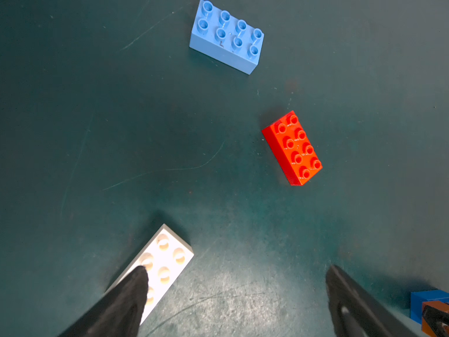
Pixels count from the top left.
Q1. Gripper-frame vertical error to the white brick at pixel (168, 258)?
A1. 3.1 cm down.

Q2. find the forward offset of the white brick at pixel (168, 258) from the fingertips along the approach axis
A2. 4.0 cm.

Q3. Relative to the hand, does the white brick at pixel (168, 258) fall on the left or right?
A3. Left.

